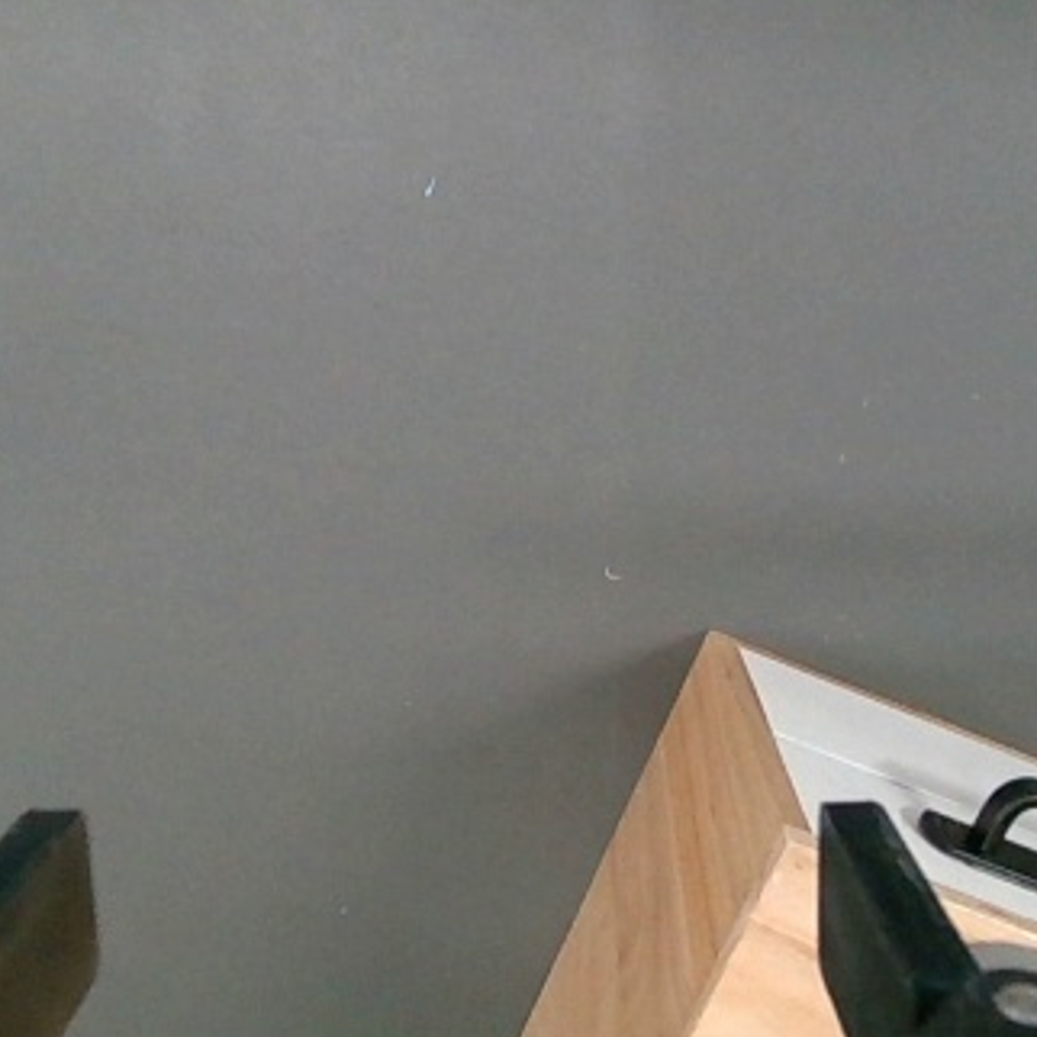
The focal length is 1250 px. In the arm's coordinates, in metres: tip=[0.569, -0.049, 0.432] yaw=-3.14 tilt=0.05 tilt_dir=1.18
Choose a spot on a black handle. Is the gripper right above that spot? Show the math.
Black handle: pixel (1019, 797)
Going straight down, the gripper lands at: (535, 423)
Offset right in the picture ~ 0.180 m
Offset up in the picture ~ -0.120 m
Picture right, in the arm's axes = (cos(yaw), sin(yaw)) = (cos(-3.14), sin(-3.14)) = (-1.000, -0.002)
Picture up, in the arm's axes = (-sin(yaw), cos(yaw)) = (0.002, -1.000)
Move = offset right * picture right + offset up * picture up = 0.180 * (-1.000, -0.002) + (-0.120) * (0.002, -1.000) = (-0.180, 0.120) m
Goal = tip + move = (0.569, -0.049) + (-0.180, 0.120) = (0.389, 0.071) m
Distance to move = sqrt((-0.180)**2 + 0.120**2) = 0.216 m
Lined up (within 0.02 m)? 0.216 >= 0.02, so no
